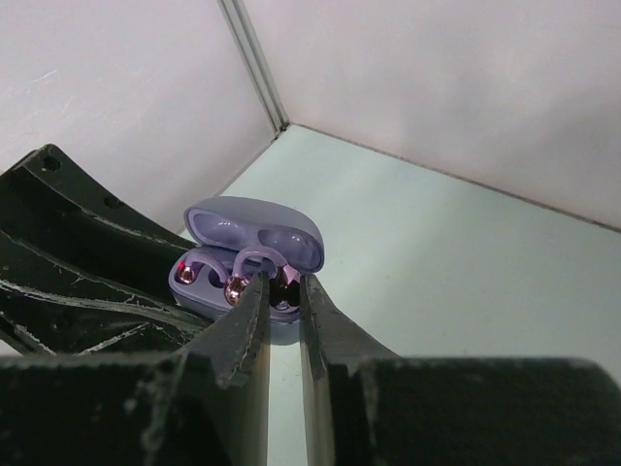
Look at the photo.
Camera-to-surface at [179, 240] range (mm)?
194 millimeters
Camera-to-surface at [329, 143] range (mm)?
828 millimeters
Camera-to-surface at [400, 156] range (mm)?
752 millimeters
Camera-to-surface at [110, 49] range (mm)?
624 millimeters
